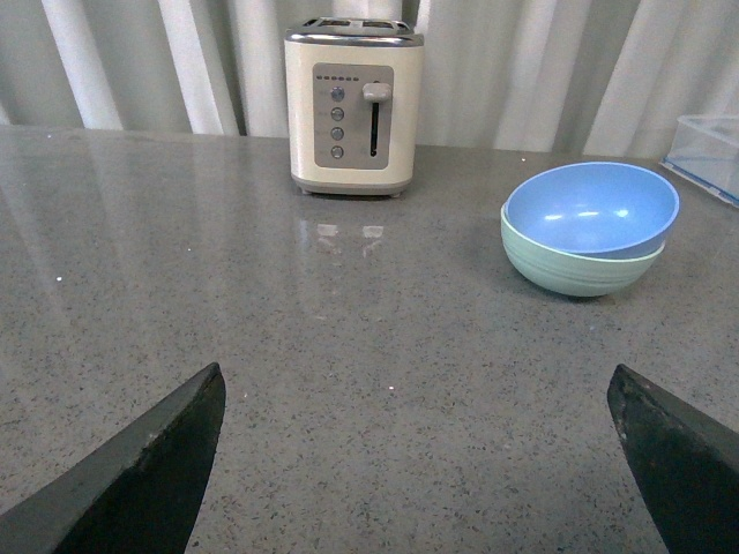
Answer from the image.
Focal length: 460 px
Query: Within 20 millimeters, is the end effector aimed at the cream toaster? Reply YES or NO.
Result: NO
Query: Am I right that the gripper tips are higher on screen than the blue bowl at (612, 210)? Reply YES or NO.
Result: NO
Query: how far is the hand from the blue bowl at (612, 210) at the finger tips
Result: 404 millimeters
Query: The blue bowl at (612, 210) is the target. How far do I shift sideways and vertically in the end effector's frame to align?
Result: right: 220 millimeters / down: 86 millimeters
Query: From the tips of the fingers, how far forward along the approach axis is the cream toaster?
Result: 443 millimeters
